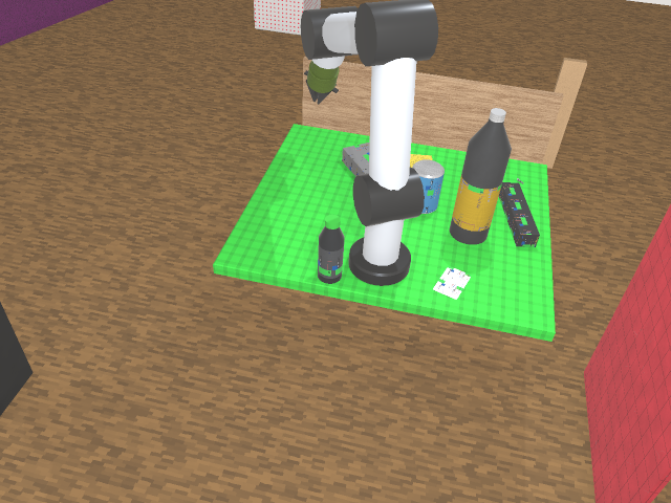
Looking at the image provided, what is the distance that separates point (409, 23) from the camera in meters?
0.973

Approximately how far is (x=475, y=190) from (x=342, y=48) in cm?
39.9

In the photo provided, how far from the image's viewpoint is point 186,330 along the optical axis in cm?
219.3

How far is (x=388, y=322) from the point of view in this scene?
7.442 feet

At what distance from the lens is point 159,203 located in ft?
8.976

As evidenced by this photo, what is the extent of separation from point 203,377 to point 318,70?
114.5cm

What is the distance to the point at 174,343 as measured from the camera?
2.148m

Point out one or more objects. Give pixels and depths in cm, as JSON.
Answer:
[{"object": "box", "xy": [518, 215], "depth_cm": 140.3}, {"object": "card", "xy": [452, 282], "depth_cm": 128.1}, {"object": "bottle", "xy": [481, 180], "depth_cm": 126.2}]

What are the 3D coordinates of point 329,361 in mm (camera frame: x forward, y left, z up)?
(2121, 20, -382)

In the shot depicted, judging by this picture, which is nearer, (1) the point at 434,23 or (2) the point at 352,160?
(1) the point at 434,23

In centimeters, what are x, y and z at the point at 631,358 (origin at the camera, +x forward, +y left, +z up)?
(171.2, -83.4, -30.2)

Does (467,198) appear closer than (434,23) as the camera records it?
No

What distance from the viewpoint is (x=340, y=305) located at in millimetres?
2321

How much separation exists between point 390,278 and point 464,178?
0.268 metres

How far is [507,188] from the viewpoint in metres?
1.483

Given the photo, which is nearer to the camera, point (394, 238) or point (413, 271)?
point (394, 238)

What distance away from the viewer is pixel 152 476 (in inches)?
69.95

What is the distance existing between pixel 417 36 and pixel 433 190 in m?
0.479
